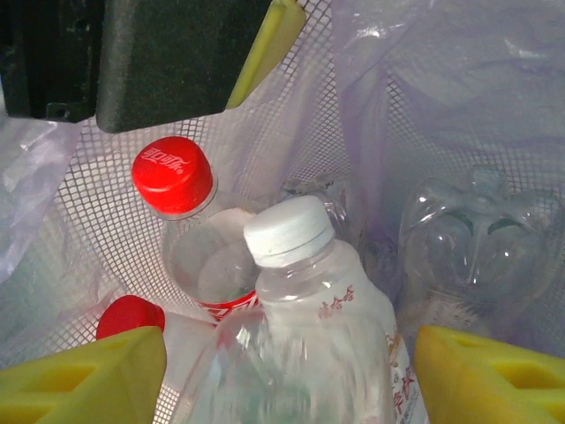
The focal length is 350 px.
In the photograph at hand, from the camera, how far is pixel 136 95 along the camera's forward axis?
8.8cm

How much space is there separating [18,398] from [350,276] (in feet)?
0.410

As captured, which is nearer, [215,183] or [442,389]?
[442,389]

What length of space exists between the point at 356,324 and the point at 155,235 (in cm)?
10.7

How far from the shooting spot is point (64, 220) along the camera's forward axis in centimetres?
13.8

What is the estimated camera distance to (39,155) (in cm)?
11.1

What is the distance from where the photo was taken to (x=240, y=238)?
18.3 cm

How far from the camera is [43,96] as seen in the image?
0.086 m

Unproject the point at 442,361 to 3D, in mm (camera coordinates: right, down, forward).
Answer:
(36, 33, 78)

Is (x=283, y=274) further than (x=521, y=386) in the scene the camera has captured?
Yes

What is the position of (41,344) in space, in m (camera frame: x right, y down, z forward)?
(-0.100, 0.053, 0.142)

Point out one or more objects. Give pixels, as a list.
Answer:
- clear white-capped bottle [309,300]

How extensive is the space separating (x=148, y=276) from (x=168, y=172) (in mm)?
73

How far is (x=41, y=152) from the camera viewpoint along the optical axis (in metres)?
0.111

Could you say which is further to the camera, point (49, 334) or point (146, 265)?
point (146, 265)

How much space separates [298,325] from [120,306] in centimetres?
9.1

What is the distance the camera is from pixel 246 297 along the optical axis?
192mm

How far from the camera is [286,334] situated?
5.90 inches
